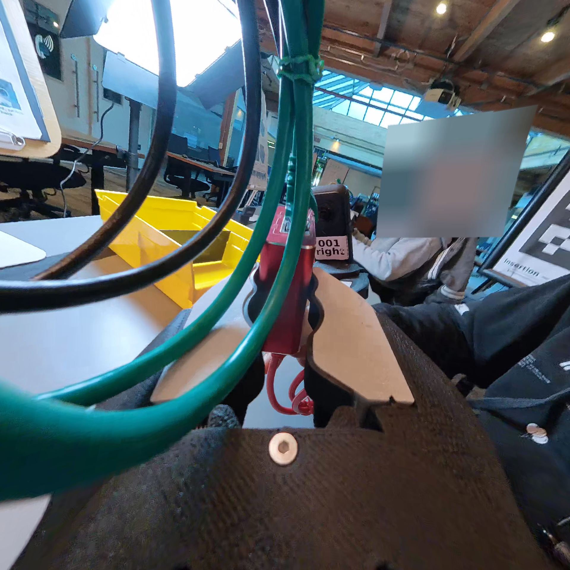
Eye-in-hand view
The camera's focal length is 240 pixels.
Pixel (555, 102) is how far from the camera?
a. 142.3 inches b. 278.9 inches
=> a
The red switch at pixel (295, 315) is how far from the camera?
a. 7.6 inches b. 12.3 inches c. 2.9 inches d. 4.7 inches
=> d
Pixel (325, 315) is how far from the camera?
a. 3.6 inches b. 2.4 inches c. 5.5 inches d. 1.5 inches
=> a
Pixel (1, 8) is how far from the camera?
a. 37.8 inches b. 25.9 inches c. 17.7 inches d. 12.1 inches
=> d
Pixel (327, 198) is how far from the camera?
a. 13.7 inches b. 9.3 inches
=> b
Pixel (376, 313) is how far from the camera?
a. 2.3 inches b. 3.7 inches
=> b
